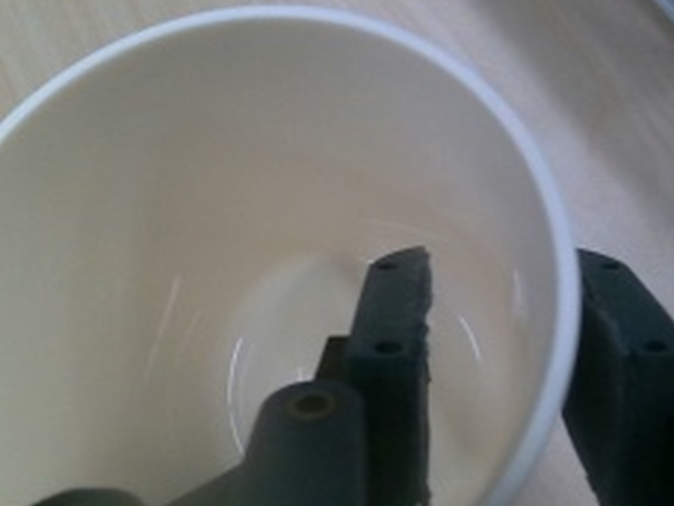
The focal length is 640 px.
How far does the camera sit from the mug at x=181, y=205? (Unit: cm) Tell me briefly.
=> Close to 12.6 cm.
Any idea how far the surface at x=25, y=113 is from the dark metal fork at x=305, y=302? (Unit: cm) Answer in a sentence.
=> I don't see any dark metal fork in this image.
